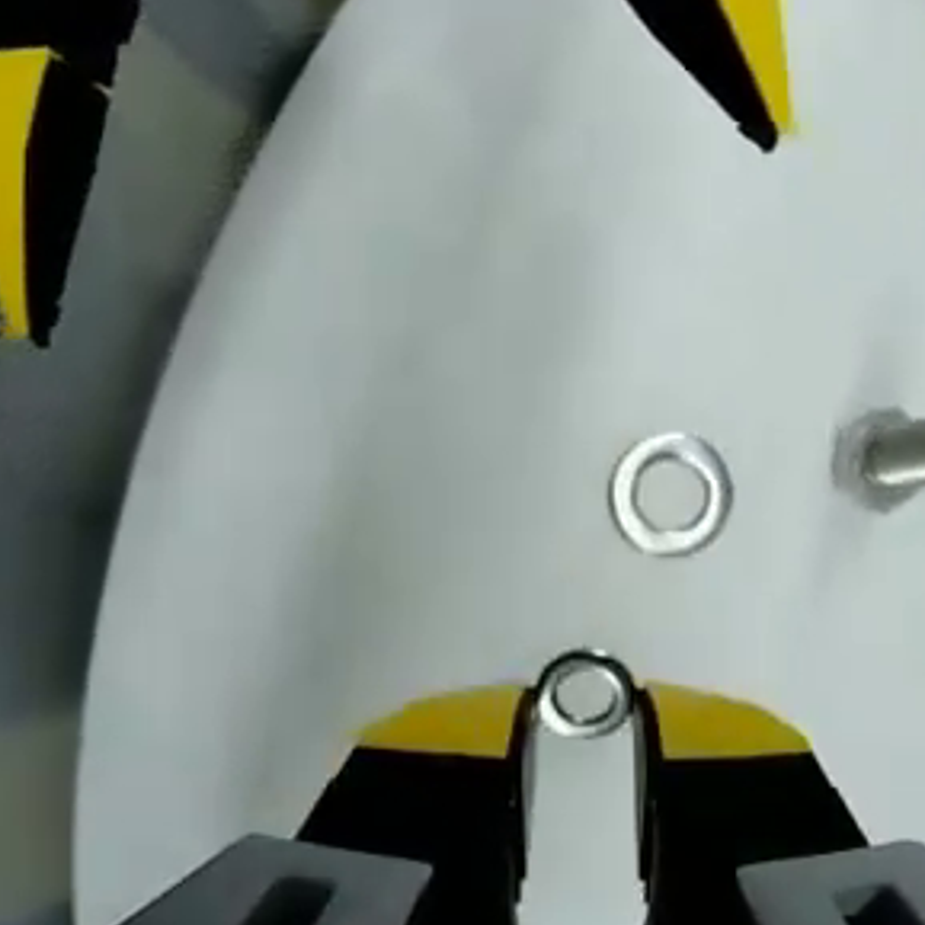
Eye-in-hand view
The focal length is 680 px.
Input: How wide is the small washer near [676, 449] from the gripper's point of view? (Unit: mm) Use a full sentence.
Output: The real-world width of the small washer near [676, 449] is close to 36 mm.
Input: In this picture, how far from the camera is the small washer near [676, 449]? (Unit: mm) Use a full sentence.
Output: The camera is separated from the small washer near [676, 449] by 192 mm.
